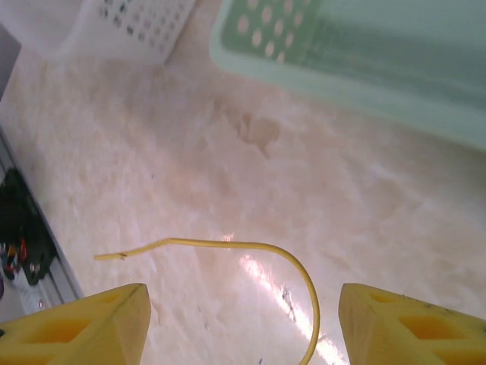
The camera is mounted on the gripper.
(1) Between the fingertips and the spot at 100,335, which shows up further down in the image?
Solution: the spot at 100,335
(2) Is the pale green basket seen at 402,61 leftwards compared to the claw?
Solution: no
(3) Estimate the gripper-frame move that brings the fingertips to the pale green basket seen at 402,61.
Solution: 10.0 cm to the right, 6.2 cm up and 13.1 cm forward
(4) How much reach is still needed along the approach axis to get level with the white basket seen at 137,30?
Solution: around 20.9 cm
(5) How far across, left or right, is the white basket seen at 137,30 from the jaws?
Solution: 8.7 cm to the left
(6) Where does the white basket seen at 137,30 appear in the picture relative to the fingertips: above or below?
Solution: above
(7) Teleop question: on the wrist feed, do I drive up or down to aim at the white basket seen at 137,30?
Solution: up
